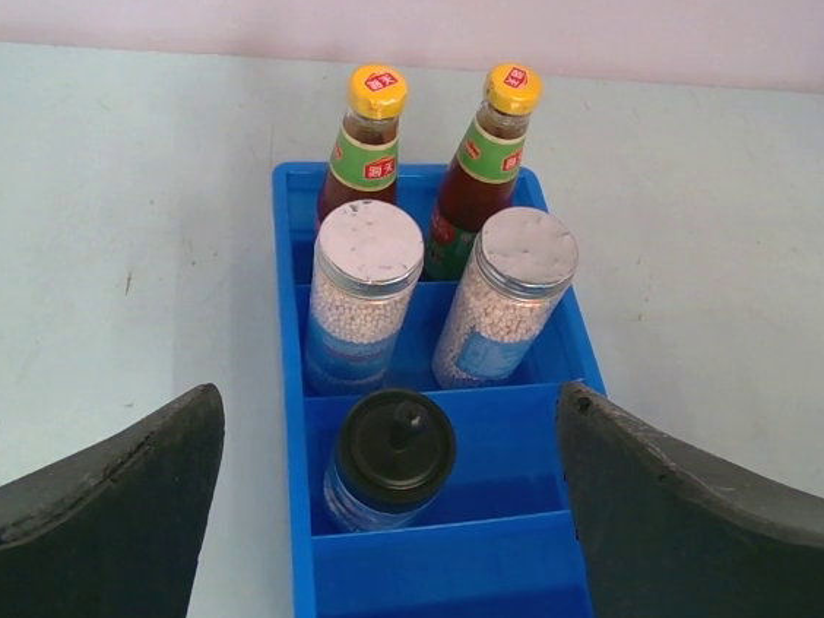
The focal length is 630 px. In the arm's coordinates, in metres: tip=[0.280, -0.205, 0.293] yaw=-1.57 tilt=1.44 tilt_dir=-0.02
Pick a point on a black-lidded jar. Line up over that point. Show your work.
Black-lidded jar: at (395, 453)
Where the gripper would land: (311, 592)
Offset right in the image ≈ 0.031 m
Offset up in the image ≈ 0.050 m
Image right, in the arm's axes = (cos(yaw), sin(yaw)) = (cos(-1.57), sin(-1.57)) = (0.001, -1.000)
Image up, in the arm's axes = (-sin(yaw), cos(yaw)) = (1.000, 0.001)
Move = offset right · image right + offset up · image up = 0.031 · (0.001, -1.000) + 0.050 · (1.000, 0.001) = (0.050, -0.031) m
Goal = tip + move = (0.280, -0.205) + (0.050, -0.031) = (0.330, -0.236) m
Distance to move = √(0.050² + (-0.031)²) = 0.059 m
Lined up before the move (within 0.02 m)? 0.059 ≥ 0.02, so no
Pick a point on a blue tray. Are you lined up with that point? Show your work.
Blue tray: at (450, 593)
Where the gripper would land: (311, 592)
Offset right in the image ≈ 0.087 m
Offset up in the image ≈ 0.002 m
Image right, in the arm's axes = (cos(yaw), sin(yaw)) = (cos(-1.57), sin(-1.57)) = (0.001, -1.000)
Image up, in the arm's axes = (-sin(yaw), cos(yaw)) = (1.000, 0.001)
Move = offset right · image right + offset up · image up = 0.087 · (0.001, -1.000) + 0.002 · (1.000, 0.001) = (0.002, -0.087) m
Goal = tip + move = (0.280, -0.205) + (0.002, -0.087) = (0.282, -0.292) m
Distance to move = √(0.002² + (-0.087)²) = 0.087 m
Lined up (within 0.02 m)? 0.087 ≥ 0.02, so no
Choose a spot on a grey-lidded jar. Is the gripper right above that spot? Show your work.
Grey-lidded jar: at (523, 256)
Where the gripper would land: (311, 592)
Offset right in the image ≈ 0.095 m
Offset up in the image ≈ 0.152 m
Image right, in the arm's axes = (cos(yaw), sin(yaw)) = (cos(-1.57), sin(-1.57)) = (0.001, -1.000)
Image up, in the arm's axes = (-sin(yaw), cos(yaw)) = (1.000, 0.001)
Move = offset right · image right + offset up · image up = 0.095 · (0.001, -1.000) + 0.152 · (1.000, 0.001) = (0.152, -0.095) m
Goal = tip + move = (0.280, -0.205) + (0.152, -0.095) = (0.432, -0.300) m
Distance to move = √(0.152² + (-0.095)²) = 0.179 m
Lined up (within 0.02 m)? 0.179 ≥ 0.02, so no
